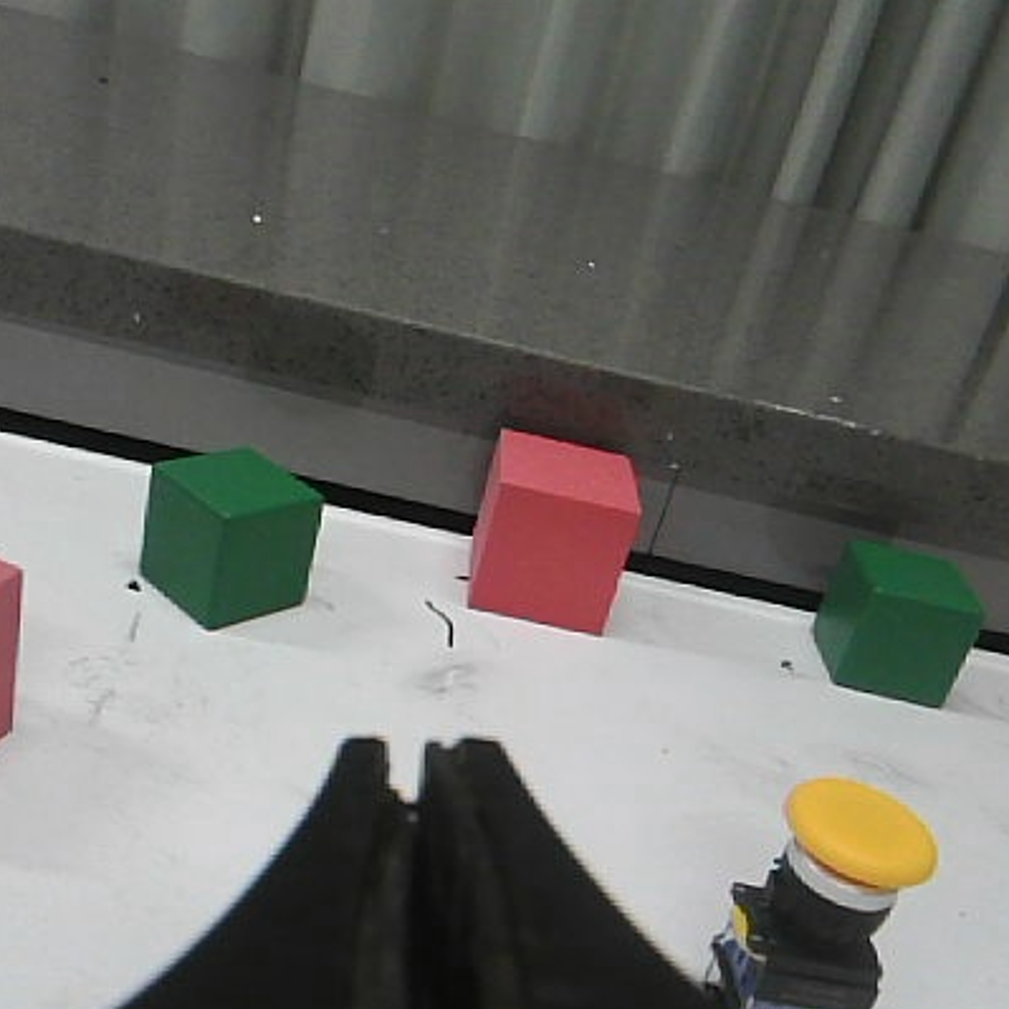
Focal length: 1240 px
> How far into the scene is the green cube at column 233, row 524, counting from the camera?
I'd say 44.6 centimeters.
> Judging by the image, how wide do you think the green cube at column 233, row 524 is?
The green cube at column 233, row 524: about 6.4 centimeters.
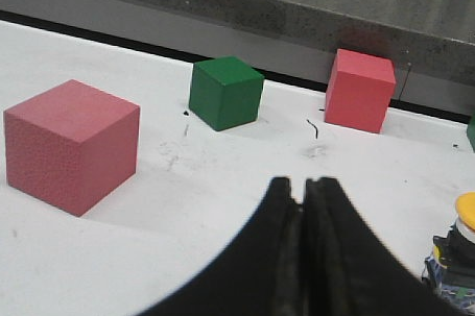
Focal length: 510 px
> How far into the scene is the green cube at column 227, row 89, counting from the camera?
I'd say 44.6 centimeters.
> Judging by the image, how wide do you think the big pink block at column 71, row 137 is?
The big pink block at column 71, row 137: about 9.2 centimeters.
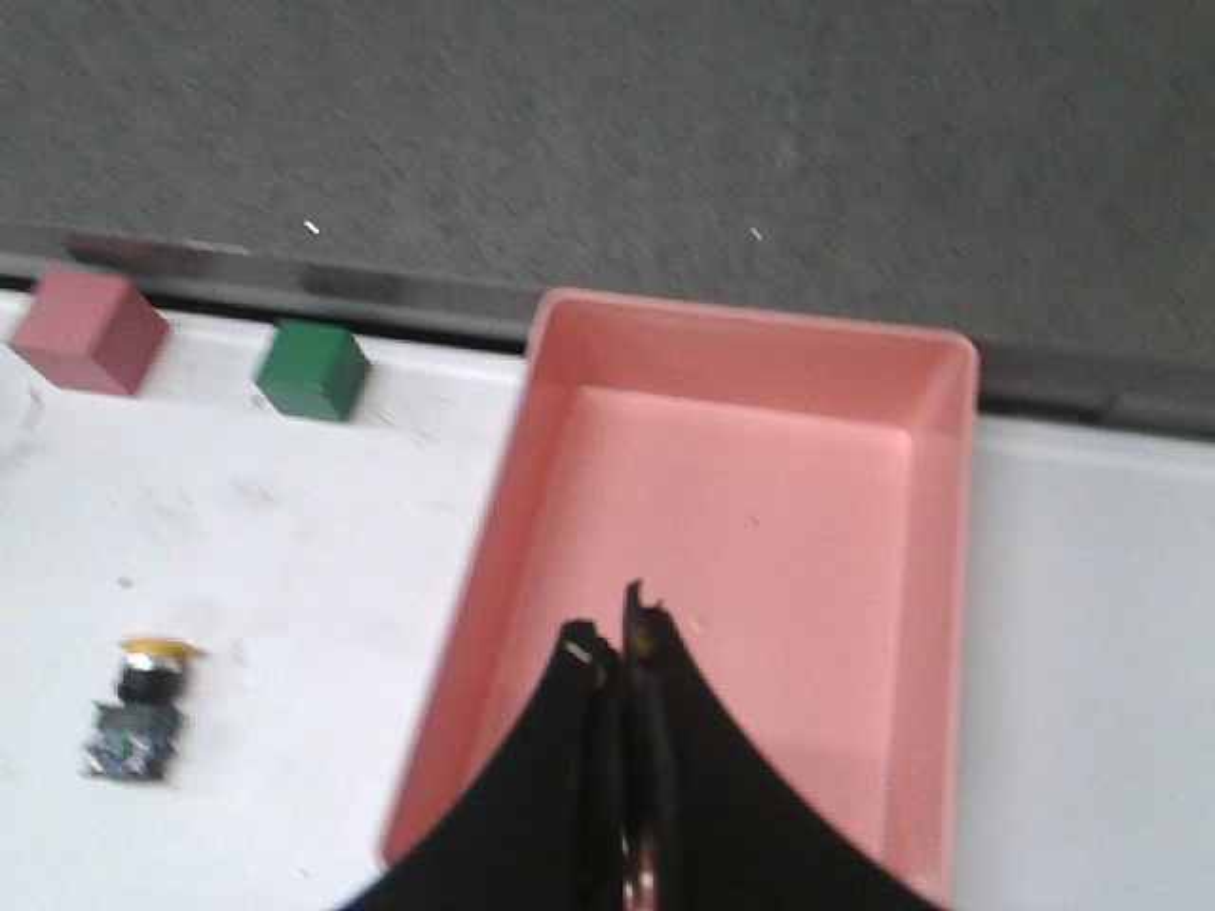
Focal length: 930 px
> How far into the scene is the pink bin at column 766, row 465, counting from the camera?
I'd say 58.3 centimeters.
